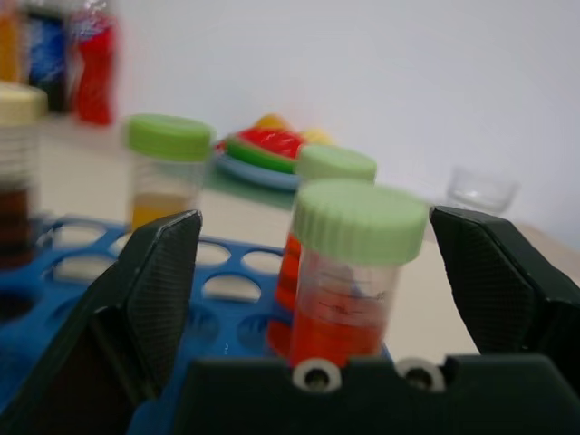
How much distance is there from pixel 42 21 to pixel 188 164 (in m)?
0.63

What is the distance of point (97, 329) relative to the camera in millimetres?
59

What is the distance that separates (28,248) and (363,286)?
14.6 centimetres

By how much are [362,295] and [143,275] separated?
0.06 metres

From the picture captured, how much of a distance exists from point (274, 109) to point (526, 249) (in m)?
0.59

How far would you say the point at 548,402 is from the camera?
45mm

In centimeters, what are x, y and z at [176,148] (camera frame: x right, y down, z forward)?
(-4.3, -2.6, 13.9)

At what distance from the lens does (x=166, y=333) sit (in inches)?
2.89

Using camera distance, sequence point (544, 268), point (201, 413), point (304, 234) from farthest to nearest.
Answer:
1. point (304, 234)
2. point (544, 268)
3. point (201, 413)

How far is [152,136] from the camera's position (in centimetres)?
13.8

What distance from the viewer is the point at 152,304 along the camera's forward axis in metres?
0.07

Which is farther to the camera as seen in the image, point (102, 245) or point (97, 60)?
point (97, 60)

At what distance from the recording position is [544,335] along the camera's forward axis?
6.2 cm

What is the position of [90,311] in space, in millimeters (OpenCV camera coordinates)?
(-32, 16, 59)

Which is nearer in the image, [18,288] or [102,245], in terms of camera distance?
[18,288]

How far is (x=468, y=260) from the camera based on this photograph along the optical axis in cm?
8.3

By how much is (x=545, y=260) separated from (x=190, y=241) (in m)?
0.08

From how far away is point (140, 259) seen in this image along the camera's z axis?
2.70 inches

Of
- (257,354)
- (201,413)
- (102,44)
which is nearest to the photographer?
(201,413)

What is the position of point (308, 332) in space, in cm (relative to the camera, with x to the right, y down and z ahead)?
(0.6, 3.4, 10.5)

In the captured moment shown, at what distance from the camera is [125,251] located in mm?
71

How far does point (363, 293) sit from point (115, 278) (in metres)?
0.06
